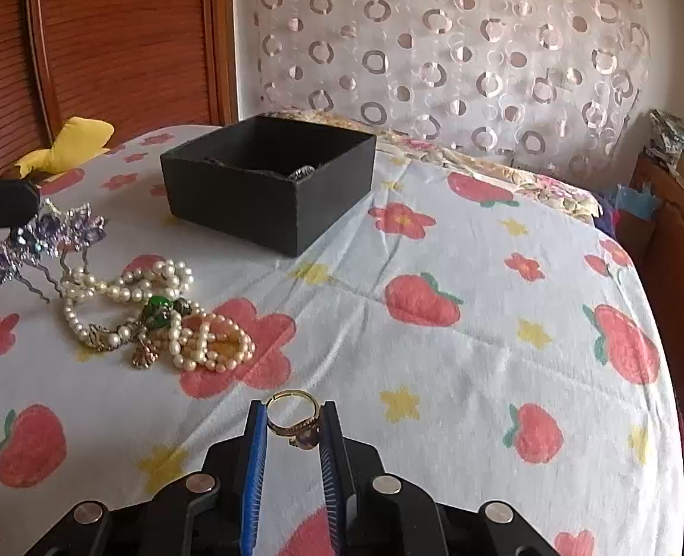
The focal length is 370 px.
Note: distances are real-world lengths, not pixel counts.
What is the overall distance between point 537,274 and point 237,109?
94.85 inches

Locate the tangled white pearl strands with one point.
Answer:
(178,351)

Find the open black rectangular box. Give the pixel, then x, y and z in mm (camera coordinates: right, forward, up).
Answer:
[271, 182], at (-42, 218, 59)

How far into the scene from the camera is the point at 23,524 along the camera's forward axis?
0.085m

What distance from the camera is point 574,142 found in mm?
1661

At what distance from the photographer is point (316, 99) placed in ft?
6.807

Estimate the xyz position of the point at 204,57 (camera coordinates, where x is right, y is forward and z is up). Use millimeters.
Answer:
(-475, 1133, 850)

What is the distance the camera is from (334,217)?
10.92 inches

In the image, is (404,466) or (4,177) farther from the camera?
(4,177)

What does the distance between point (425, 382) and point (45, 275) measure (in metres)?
0.276

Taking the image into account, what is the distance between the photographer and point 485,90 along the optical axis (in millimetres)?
1718

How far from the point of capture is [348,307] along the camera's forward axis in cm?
21.4

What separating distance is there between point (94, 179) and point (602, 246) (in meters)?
0.585

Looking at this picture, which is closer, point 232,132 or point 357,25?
point 232,132

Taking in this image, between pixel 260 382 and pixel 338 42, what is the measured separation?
2.176 m

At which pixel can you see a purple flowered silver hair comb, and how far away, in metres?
(44, 239), 0.121 metres

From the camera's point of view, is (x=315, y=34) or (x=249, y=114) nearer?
(x=315, y=34)

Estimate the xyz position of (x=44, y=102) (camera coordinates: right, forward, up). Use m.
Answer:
(-0.703, 0.610, 0.474)

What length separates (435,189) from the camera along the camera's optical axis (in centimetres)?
36.1

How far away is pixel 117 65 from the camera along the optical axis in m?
0.792

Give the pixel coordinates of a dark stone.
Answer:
(293, 421)
